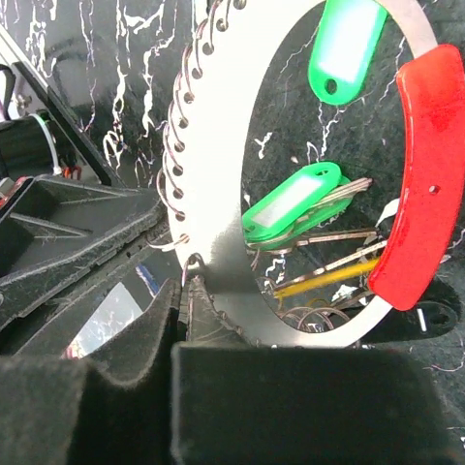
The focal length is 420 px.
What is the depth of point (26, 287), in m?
0.164
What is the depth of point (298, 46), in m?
0.165
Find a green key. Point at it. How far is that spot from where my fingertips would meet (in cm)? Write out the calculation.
Where the fingertips would meet: at (182, 286), depth ≈ 14.9 cm
Green key: at (351, 24), depth ≈ 14.0 cm
Ahead = object depth - fingertip depth = 14.0 - 14.9 = -0.9 cm
Right of the fingertips ≈ 5.7 cm
Down from the fingertips ≈ -8.9 cm
Distance = sqrt(ahead^2 + right^2 + down^2) = sqrt((-0.9)^2 + 5.7^2 + (-8.9)^2) = 10.6 cm
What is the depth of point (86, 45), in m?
0.305
